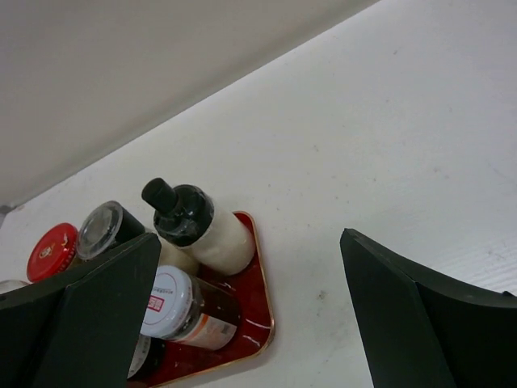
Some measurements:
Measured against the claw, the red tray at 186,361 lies left.
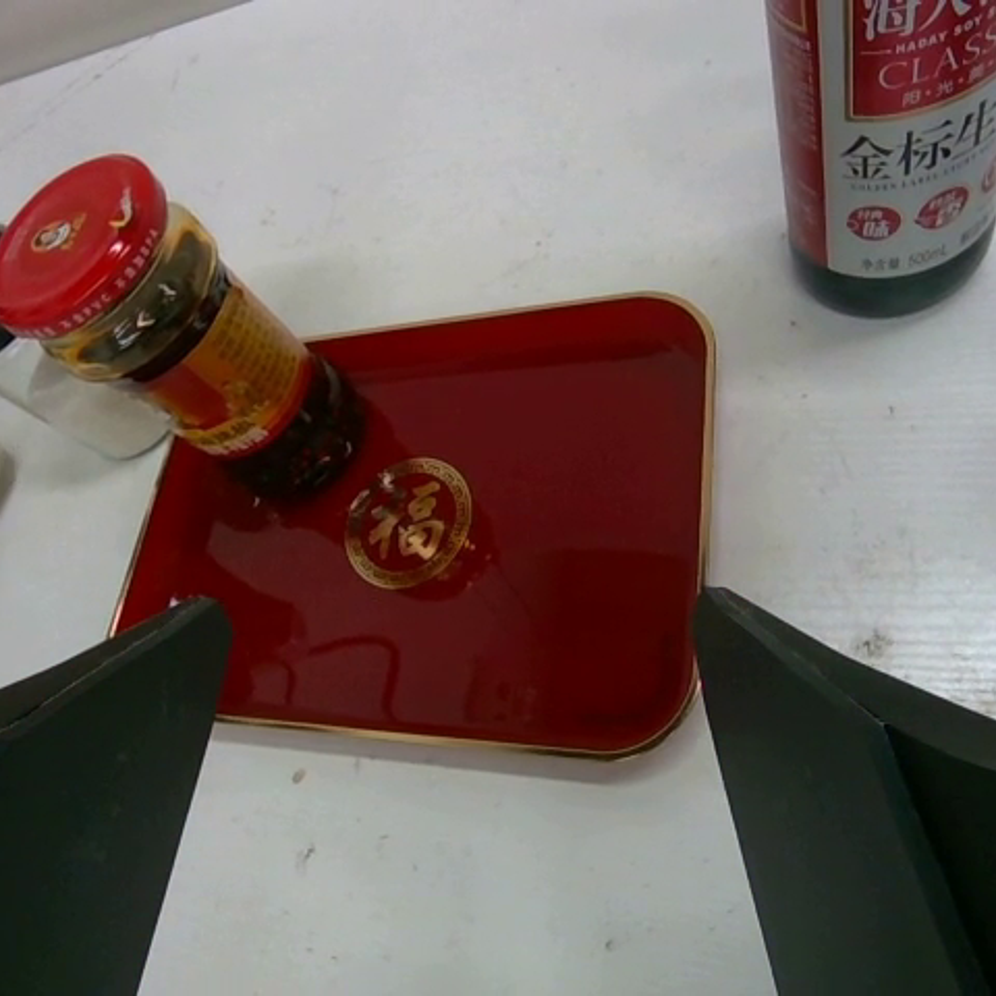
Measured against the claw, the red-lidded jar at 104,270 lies left.
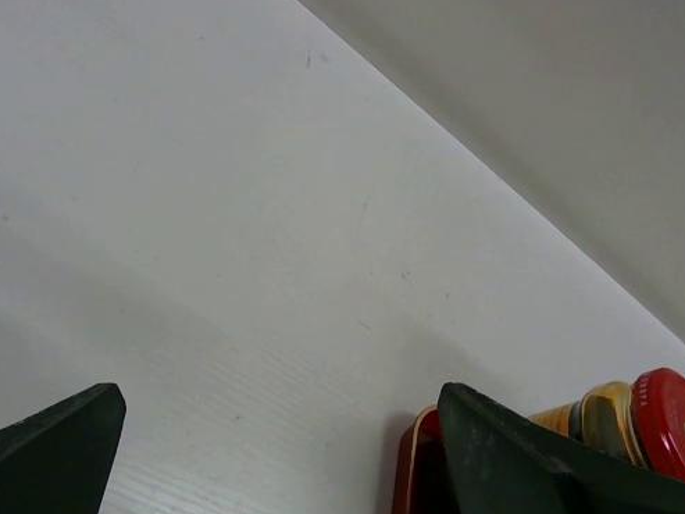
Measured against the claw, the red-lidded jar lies right.
